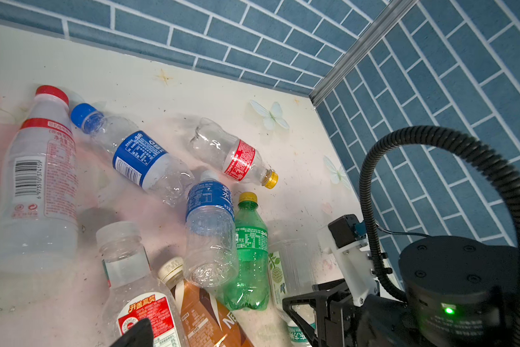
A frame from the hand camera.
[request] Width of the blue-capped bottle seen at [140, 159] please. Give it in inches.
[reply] 2.1 inches
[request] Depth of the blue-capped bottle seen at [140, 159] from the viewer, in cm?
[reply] 25.1 centimetres
